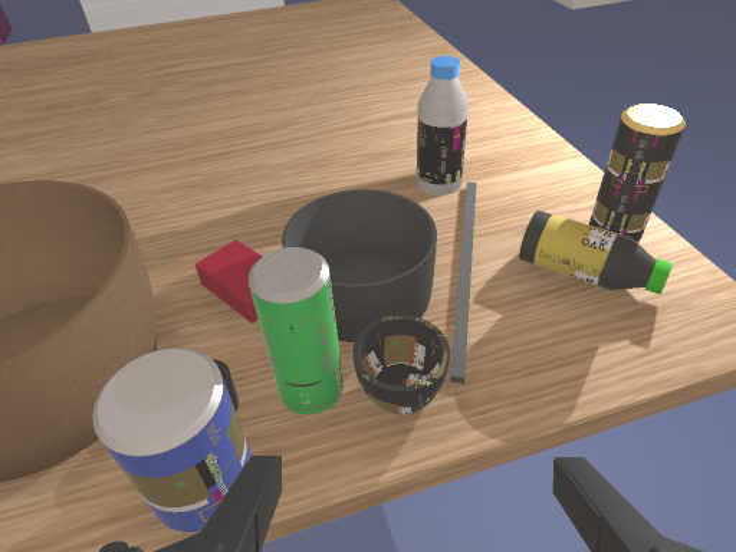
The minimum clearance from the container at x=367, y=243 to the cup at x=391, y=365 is 0.7 inches.
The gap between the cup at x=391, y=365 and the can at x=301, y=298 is 0.4 inches.
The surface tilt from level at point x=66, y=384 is 86°.
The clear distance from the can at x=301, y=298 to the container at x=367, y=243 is 1.0 inches.
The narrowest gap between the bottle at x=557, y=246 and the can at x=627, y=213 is 1.1 inches.
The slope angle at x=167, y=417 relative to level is 0°.
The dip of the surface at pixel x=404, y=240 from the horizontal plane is 87°.
